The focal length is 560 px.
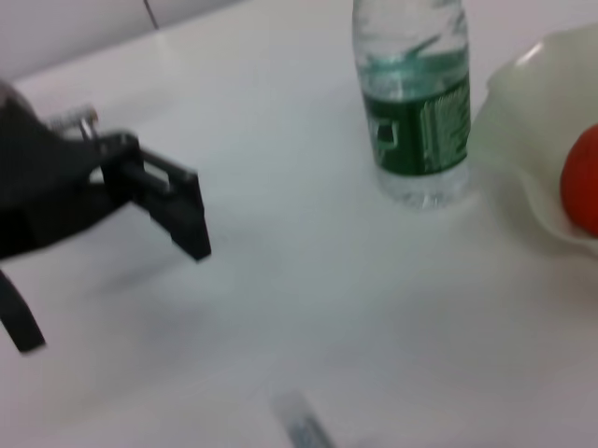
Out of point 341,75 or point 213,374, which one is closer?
point 213,374

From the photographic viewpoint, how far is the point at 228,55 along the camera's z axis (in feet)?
1.94

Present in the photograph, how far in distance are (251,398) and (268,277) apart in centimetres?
7.9

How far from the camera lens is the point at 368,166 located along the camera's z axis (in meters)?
0.39

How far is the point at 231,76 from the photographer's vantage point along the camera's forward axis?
21.77 inches

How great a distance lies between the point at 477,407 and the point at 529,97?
0.20 metres

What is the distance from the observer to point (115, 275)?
1.191 feet

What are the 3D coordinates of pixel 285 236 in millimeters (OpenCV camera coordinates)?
(-12, 7, 356)

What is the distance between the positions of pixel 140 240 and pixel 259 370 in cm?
15.1

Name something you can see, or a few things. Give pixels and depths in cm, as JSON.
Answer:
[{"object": "bottle", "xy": [421, 112], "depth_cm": 29.8}]

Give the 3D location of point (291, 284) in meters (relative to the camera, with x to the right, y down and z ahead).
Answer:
(-0.008, 0.034, 0.323)

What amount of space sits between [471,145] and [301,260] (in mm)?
116

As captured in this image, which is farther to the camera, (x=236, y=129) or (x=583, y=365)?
(x=236, y=129)

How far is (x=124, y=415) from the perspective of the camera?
0.914ft

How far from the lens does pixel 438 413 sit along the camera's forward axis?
246mm

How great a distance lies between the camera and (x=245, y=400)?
27.0 centimetres

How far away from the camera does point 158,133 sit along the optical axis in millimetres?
497

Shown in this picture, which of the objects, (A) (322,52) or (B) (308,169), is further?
(A) (322,52)
